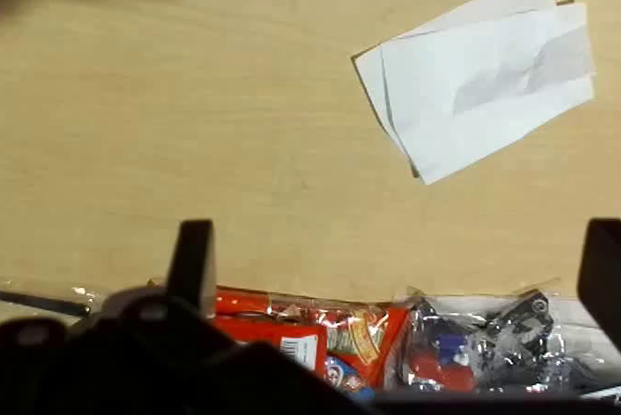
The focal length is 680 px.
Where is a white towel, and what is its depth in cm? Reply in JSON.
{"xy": [485, 88], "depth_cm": 53.1}
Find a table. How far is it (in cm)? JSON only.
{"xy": [253, 76], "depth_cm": 51.1}
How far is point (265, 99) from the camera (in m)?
0.523
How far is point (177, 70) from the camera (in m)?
0.504
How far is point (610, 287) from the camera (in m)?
0.147
